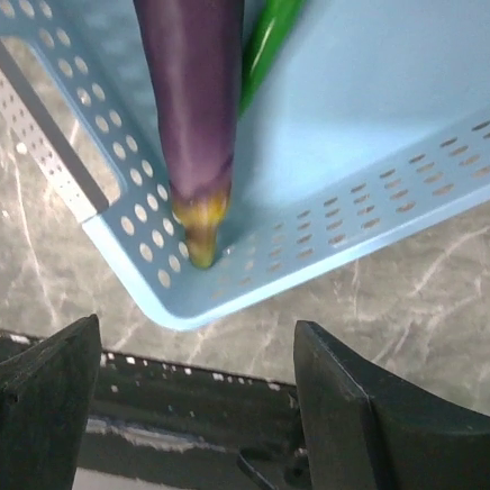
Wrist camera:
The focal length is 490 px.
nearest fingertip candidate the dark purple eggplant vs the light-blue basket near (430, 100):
dark purple eggplant
